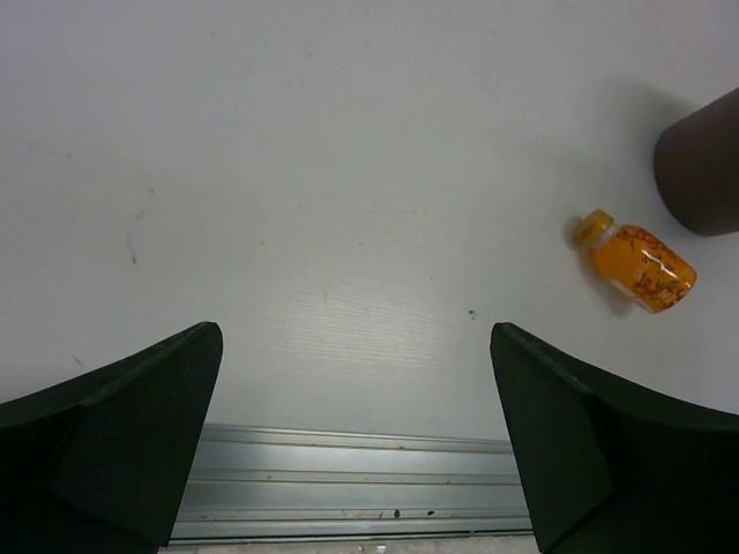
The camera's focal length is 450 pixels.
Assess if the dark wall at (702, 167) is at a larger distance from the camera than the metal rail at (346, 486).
Yep.

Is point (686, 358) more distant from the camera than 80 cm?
Nope.

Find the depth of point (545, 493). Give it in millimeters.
Approx. 105 mm.

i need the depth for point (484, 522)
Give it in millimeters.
Approx. 402 mm.

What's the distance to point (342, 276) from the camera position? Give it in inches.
Approx. 15.4 in.

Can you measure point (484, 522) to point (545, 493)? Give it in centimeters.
Approx. 34.6 cm.

